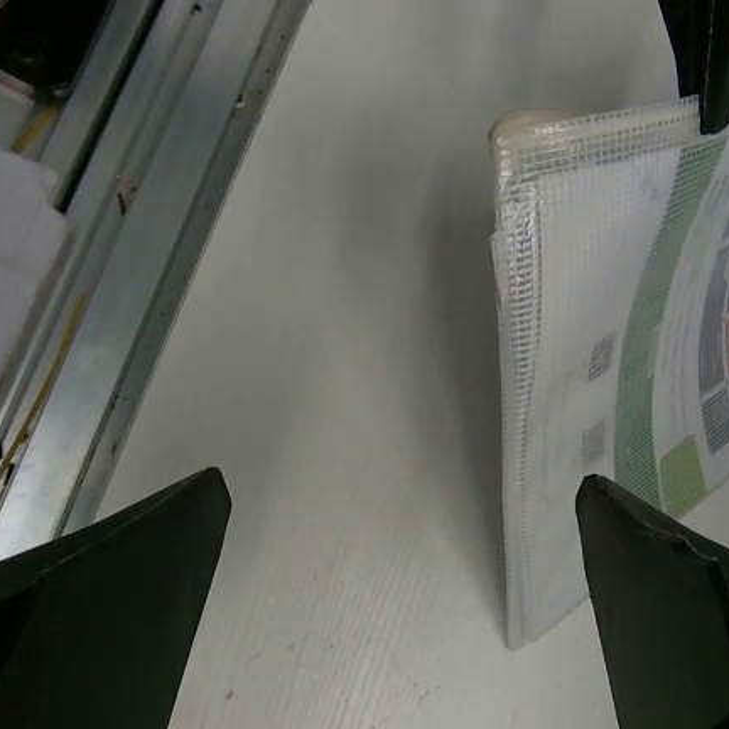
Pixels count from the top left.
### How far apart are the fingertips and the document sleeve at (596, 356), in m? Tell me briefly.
Measured from the fingertips, the document sleeve at (596, 356) is 0.156m away.

